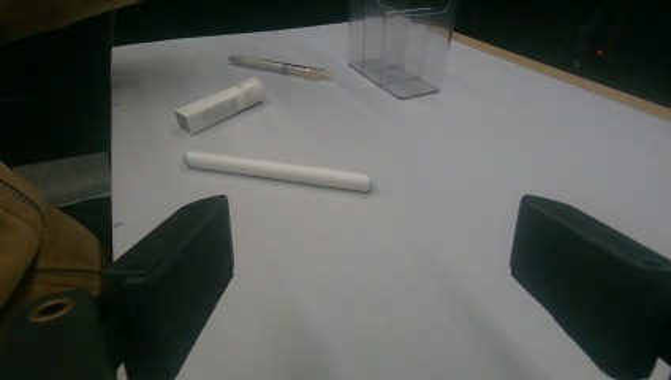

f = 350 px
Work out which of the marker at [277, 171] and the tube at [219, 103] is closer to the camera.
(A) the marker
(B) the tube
(A)
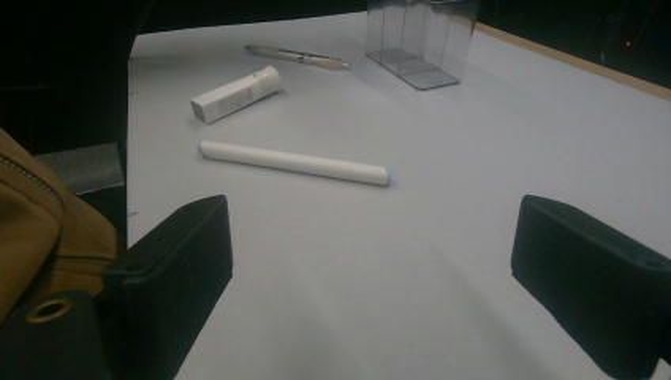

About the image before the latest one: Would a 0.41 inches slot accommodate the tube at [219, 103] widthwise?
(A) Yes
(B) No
(B)
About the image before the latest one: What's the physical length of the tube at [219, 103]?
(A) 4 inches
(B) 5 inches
(A)
